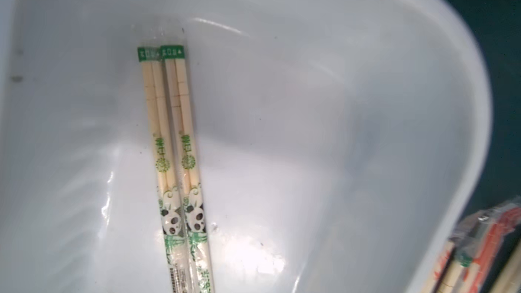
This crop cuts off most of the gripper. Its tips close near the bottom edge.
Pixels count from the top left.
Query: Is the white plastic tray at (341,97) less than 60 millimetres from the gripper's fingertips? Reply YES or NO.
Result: NO.
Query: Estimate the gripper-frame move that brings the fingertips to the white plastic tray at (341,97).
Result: 48 millimetres right, 49 millimetres up, 78 millimetres forward.
